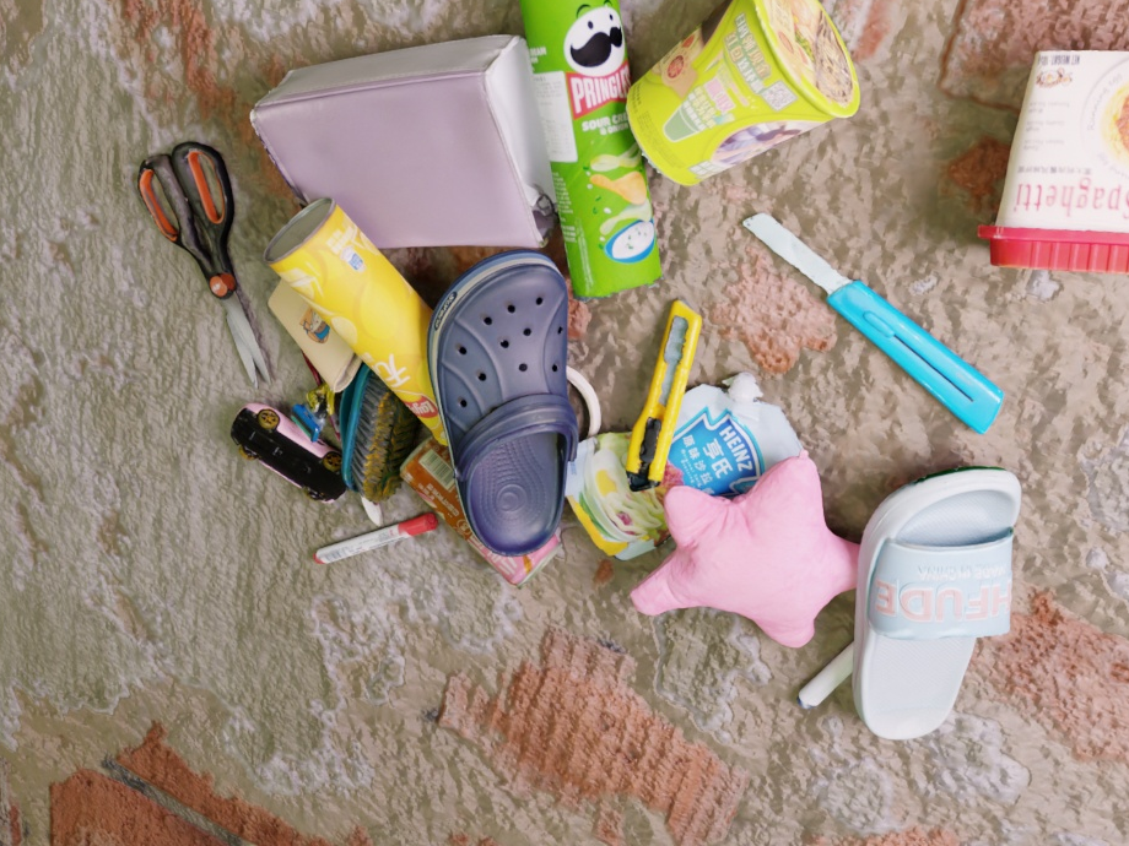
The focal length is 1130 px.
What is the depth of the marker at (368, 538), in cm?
105.6
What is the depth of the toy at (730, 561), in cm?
85.0
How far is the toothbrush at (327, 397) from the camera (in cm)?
102.4
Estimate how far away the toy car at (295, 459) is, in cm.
104.4
